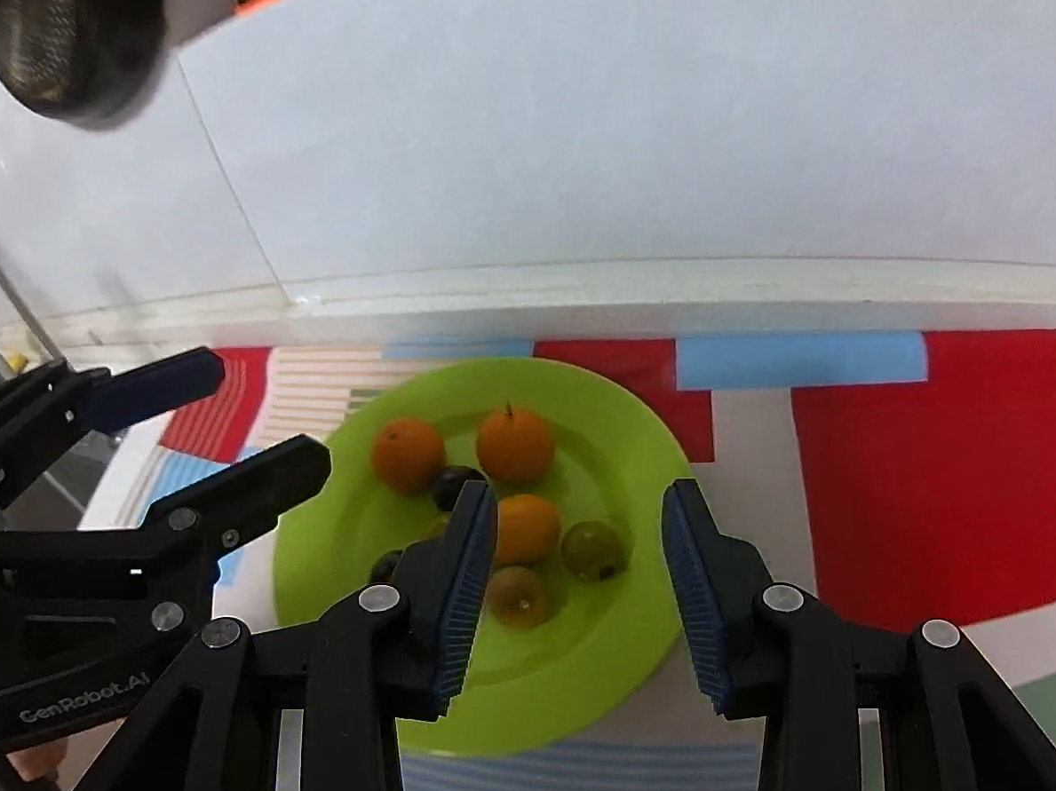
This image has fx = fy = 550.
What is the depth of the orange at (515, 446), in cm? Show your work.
True size ≈ 3.9 cm
Edges: (475, 446), (555, 446)
Size in the image = 555 - 475 = 80 px
Depth = focal length * true size / size in the image = 550 * 3.9 / 80 = 26.8 cm
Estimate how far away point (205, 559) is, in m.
0.090
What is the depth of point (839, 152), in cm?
24.3
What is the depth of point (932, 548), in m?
0.216
